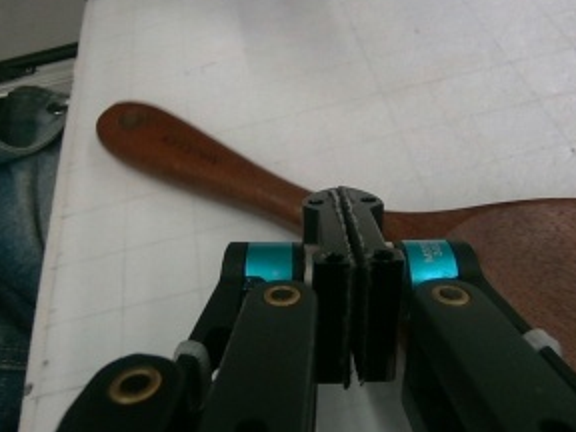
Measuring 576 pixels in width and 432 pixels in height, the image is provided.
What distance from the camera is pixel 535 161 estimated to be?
0.132 metres

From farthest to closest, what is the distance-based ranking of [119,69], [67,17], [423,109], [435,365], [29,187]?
1. [67,17]
2. [29,187]
3. [119,69]
4. [423,109]
5. [435,365]

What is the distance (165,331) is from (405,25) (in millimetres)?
147

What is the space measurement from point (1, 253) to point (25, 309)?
3.8cm

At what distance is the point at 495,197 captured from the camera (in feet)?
0.419

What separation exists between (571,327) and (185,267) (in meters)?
0.102

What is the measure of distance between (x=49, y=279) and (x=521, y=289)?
13.6cm

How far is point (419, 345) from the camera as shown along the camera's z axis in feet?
0.229

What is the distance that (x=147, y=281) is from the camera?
13.2 cm

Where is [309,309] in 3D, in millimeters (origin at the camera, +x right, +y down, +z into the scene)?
(3, 14, 65)

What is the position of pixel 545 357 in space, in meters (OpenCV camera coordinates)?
(0.036, 0.020, 0.060)

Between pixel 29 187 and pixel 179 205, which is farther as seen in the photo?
pixel 29 187

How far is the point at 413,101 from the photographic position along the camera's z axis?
0.153 m

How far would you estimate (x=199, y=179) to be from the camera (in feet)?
0.438

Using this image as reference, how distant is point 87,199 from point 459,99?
135 millimetres

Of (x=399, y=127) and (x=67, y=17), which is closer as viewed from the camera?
(x=399, y=127)

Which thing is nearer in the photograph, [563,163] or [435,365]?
[435,365]

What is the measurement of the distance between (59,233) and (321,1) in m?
0.145

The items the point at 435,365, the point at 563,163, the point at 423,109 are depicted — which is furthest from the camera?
the point at 423,109

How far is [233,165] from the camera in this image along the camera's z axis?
0.131 m

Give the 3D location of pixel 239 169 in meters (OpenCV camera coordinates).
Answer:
(-0.015, -0.014, 0.130)

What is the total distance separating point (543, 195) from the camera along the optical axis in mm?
125

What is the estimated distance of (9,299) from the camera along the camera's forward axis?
24.7cm
